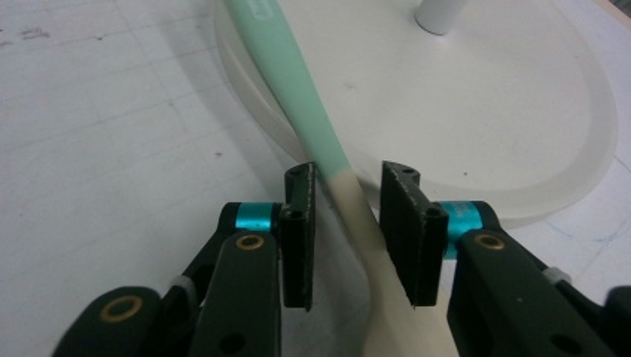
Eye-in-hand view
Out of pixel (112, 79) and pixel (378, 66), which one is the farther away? Pixel (378, 66) is deeper.
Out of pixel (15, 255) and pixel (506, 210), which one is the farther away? Pixel (506, 210) is deeper.
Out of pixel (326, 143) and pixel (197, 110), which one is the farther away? Pixel (197, 110) is deeper.
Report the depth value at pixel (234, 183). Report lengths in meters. It's 0.112 meters away.
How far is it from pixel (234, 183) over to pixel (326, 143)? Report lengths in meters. That's roughly 0.036 meters.
